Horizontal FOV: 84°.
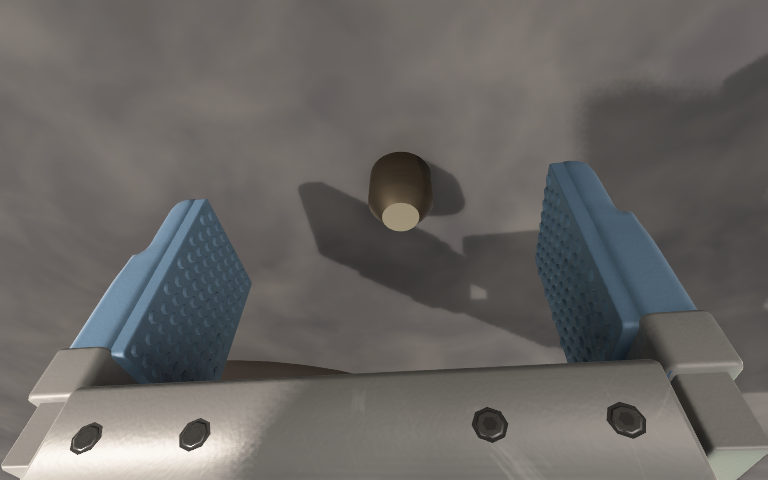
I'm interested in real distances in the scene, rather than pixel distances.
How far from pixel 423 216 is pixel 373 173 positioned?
0.023m

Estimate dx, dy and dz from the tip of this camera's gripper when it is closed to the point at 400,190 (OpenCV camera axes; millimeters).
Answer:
(6, -13, 5)

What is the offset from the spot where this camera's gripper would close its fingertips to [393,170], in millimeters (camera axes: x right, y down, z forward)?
(4, -20, 9)

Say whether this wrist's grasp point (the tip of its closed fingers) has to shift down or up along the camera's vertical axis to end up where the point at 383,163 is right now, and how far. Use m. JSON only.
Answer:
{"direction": "up", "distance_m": 0.023}

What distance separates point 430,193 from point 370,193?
2.0 centimetres

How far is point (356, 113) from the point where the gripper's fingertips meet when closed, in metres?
0.039

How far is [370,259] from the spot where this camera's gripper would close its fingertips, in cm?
5.5

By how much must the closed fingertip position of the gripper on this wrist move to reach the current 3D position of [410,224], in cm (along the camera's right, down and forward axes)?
(1.0, -0.2, 1.0)

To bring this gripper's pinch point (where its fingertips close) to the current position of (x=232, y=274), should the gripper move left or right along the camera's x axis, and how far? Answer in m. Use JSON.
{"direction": "left", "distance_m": 0.046}

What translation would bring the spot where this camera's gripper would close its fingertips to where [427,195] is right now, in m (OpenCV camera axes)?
(0.015, -0.012, 0.009)

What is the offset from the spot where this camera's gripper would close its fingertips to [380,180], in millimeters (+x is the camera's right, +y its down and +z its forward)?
(0, -17, 8)

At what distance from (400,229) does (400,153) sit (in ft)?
0.087

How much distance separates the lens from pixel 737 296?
0.638ft

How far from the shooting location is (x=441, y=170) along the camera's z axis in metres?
0.153

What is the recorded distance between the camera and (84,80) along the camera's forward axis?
0.438 ft

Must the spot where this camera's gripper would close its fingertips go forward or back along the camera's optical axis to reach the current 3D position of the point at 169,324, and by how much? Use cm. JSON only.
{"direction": "back", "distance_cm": 2.9}

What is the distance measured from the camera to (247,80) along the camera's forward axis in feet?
0.433

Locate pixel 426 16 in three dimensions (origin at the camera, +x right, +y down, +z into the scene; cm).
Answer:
(1.2, -6.2, 11.8)

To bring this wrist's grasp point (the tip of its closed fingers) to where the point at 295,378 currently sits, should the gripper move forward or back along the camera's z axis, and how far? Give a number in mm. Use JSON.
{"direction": "back", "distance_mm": 63}

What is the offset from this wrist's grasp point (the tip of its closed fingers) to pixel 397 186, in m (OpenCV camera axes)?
(0.005, -0.014, 0.005)
